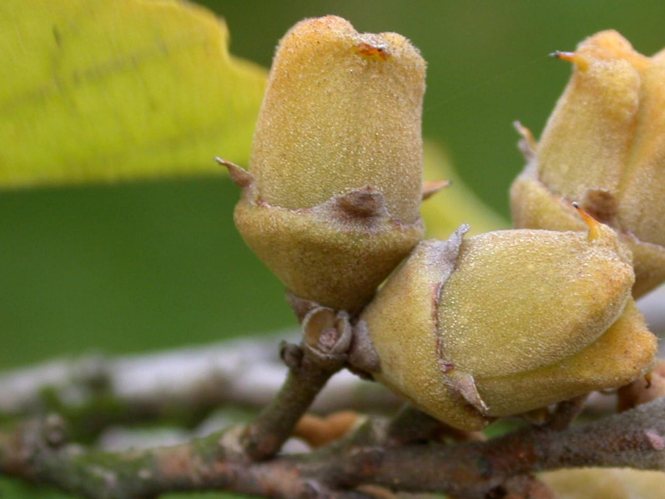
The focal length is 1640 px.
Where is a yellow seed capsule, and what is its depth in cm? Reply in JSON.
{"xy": [505, 323], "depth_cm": 7.5}
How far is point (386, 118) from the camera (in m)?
0.076
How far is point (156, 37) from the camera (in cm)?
8.4
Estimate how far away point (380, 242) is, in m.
0.077
